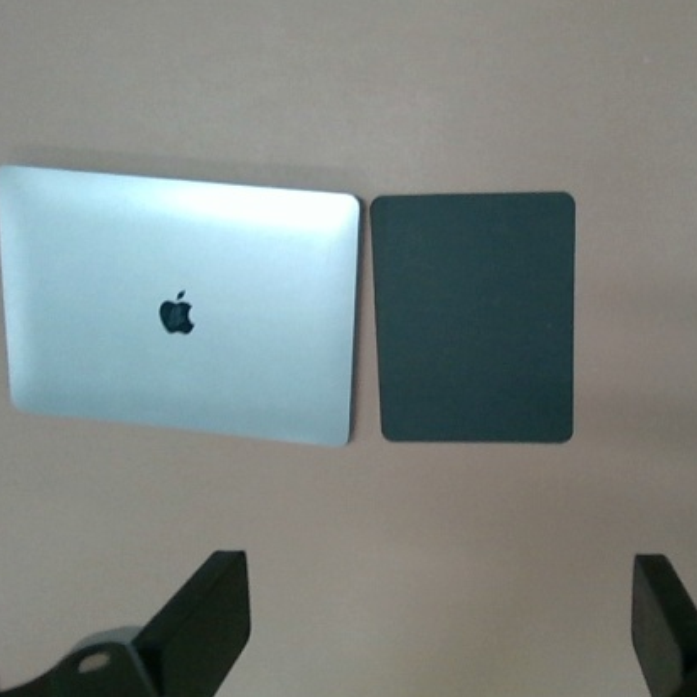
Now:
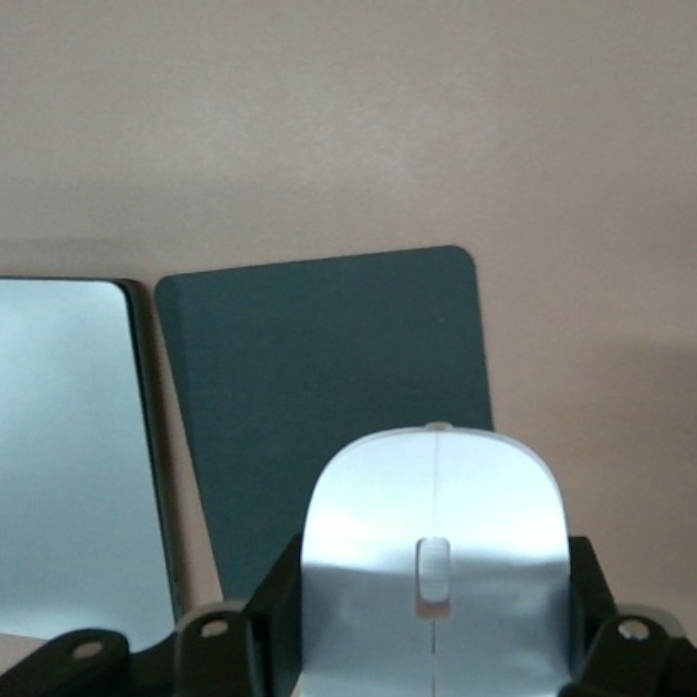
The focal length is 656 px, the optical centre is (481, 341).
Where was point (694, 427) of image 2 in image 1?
[685, 300]
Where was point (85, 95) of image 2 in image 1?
[345, 82]
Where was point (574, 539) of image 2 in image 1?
on the gripper
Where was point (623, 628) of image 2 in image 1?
on the gripper
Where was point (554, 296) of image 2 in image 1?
[616, 222]
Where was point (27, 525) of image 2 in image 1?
[253, 356]
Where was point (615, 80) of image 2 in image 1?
[660, 109]
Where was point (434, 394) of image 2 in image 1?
[542, 276]
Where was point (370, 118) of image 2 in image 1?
[524, 115]
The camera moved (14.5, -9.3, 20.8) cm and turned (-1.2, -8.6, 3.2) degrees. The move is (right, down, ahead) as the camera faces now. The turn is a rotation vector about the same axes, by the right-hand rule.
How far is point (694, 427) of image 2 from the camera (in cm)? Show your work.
In image 1: (685, 300)
Lens distortion: small
With the camera's turn undone = (685, 300) rotated by (1.2, 8.6, -3.2) degrees = (796, 268)
Shift in y = 268 - 427 = -159 px
Pixels from centre = 268 - 341 = -73 px
Depth = (focal length * move down - pixels from centre * move ahead) / shift = (656 * (-9.3) - (-73) * 20.8) / (-159) = (-6100.8 - (-1518.4)) / (-159) = -4582.4 / (-159) = 28.8 cm
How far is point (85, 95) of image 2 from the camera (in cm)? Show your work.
In image 1: (345, 82)
Lens distortion: small
With the camera's turn undone = (345, 82) rotated by (1.2, 8.6, -3.2) degrees = (430, 77)
Shift in x = 430 - 85 = 345 px
Pixels from centre = 430 - 481 = -51 px
Depth = (focal length * move right - pixels from centre * move ahead) / shift = (656 * 14.5 - (-51) * 20.8) / 345 = (9512 - (-1060.8)) / 345 = 10572.8 / 345 = 30.6 cm
